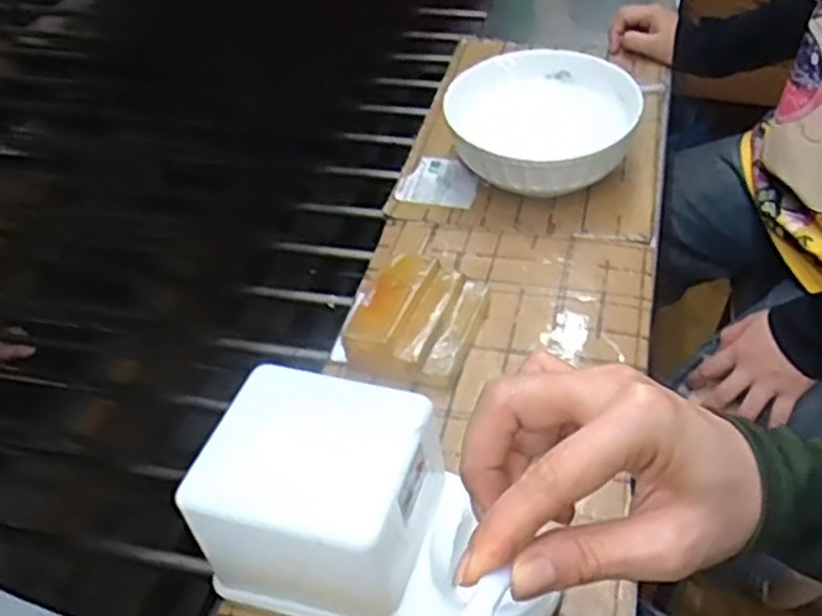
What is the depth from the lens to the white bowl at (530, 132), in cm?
75.1
